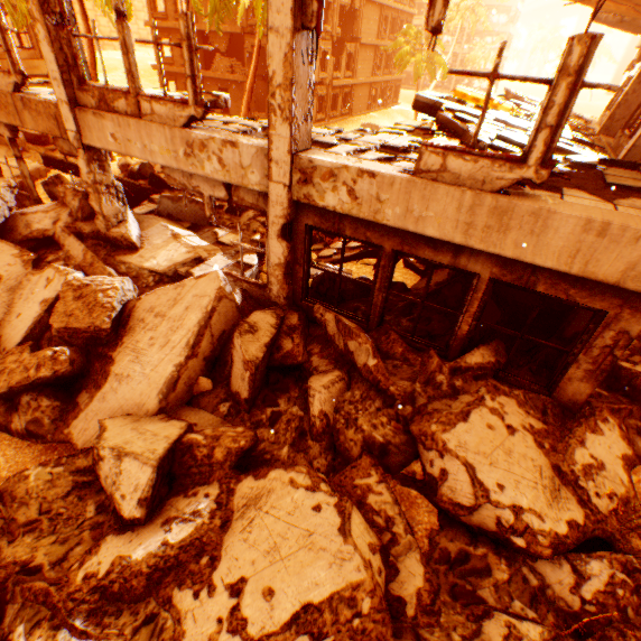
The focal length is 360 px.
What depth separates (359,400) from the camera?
5182mm

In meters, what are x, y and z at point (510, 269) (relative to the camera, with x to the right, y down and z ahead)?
(2.45, -0.67, 4.67)

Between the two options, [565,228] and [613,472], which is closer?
[565,228]

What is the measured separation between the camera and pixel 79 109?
6747 millimetres

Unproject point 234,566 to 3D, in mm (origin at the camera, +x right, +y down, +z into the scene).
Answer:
(-791, 2258, 3335)

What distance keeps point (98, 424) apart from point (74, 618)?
2815mm

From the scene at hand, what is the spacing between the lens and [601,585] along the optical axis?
12.2 ft

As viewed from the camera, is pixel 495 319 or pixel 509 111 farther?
pixel 509 111

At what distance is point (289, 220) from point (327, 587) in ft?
15.4

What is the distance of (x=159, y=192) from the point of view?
40.2 ft

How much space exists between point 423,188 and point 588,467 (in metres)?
4.05

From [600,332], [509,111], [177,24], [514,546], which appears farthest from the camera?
[177,24]

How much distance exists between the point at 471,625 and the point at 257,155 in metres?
6.21

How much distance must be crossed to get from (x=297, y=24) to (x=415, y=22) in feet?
221

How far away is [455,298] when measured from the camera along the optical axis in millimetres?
6553

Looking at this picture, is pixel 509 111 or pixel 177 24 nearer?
pixel 509 111

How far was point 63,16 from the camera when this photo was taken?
6111 millimetres

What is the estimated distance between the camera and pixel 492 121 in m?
8.52

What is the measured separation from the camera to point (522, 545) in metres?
3.89

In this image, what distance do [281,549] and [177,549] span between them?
1.10 m

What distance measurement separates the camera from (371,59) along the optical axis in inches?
1416

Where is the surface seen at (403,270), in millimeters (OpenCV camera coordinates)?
(2087, -1264, 9015)

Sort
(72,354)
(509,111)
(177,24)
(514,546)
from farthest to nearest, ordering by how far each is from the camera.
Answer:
(177,24) → (509,111) → (72,354) → (514,546)
